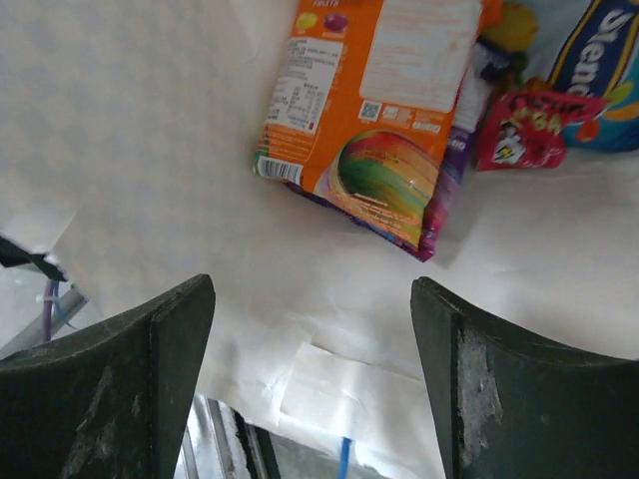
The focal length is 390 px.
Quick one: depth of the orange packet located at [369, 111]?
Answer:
23 cm
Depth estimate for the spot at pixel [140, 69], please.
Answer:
19 cm
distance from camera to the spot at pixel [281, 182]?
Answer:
27 cm
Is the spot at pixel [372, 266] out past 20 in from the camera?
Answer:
No
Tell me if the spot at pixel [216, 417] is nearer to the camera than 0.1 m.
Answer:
No
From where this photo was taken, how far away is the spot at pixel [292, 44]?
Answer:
26 cm
